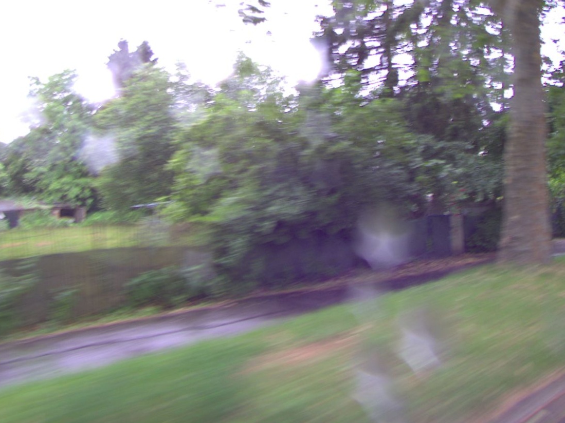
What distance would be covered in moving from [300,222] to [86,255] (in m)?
5.28

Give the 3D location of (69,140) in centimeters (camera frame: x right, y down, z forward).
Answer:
(-2035, -652, 4816)

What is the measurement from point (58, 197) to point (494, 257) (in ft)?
144

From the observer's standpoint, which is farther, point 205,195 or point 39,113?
point 39,113

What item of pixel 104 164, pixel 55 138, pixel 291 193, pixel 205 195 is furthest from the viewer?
pixel 55 138

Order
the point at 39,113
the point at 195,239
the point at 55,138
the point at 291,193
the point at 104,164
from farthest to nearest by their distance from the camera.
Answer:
the point at 39,113 → the point at 55,138 → the point at 104,164 → the point at 291,193 → the point at 195,239

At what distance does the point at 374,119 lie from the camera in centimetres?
1412

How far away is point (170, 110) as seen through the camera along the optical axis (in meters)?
21.2

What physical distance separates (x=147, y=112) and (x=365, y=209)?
11037mm

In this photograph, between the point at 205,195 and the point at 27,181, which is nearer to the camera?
the point at 205,195

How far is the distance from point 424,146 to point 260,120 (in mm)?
6674

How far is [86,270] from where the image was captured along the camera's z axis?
1035 centimetres

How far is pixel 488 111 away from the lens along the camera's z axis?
21614mm

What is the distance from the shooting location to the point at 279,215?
12046mm

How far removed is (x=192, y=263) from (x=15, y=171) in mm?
46012

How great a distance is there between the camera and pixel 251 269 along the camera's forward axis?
12.6m

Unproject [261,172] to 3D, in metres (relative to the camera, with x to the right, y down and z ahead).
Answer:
(-0.56, -1.01, 13.42)

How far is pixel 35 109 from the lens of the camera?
4940 cm

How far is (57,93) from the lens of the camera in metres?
56.4

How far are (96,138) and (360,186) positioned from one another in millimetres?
15224

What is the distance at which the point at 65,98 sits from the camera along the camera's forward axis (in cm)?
5124

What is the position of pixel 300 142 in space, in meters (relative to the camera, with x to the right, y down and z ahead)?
(0.52, -1.92, 14.62)

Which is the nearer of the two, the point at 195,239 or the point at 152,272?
the point at 152,272
